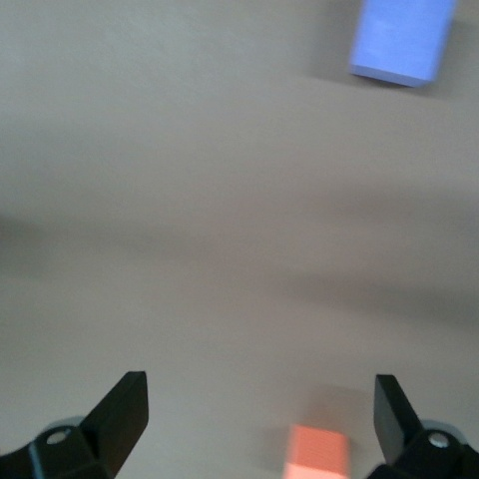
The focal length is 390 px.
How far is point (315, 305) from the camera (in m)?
0.411
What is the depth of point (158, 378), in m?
0.462
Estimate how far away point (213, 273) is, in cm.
41.2
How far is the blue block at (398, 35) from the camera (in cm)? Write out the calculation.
True size: about 6.4 cm
Edge pixels: (357, 26), (443, 45)
Size in the image = sqrt((443 - 357)^2 + (45 - 26)^2) = 88 px
Distance from the camera = focal length * true size / size in the image = 390 * 6.4 / 88 = 28.4 cm
